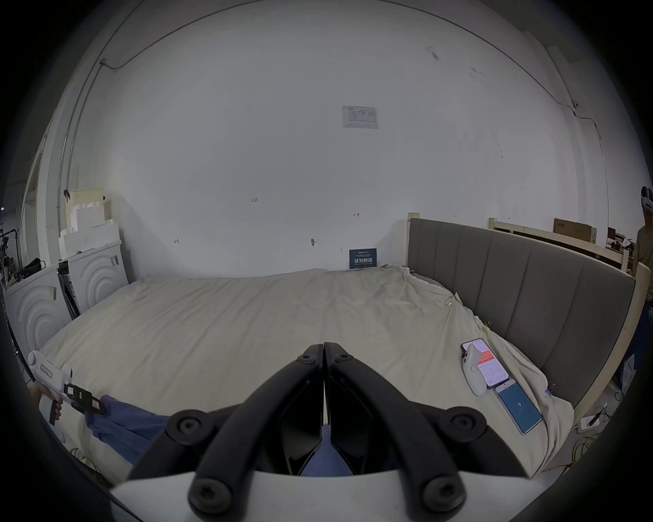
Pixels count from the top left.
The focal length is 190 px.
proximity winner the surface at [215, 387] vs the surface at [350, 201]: the surface at [215, 387]
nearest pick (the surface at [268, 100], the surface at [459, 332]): the surface at [459, 332]
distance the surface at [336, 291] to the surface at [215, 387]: 0.622 metres
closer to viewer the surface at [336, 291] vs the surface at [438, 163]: the surface at [336, 291]
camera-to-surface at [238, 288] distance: 0.937 metres
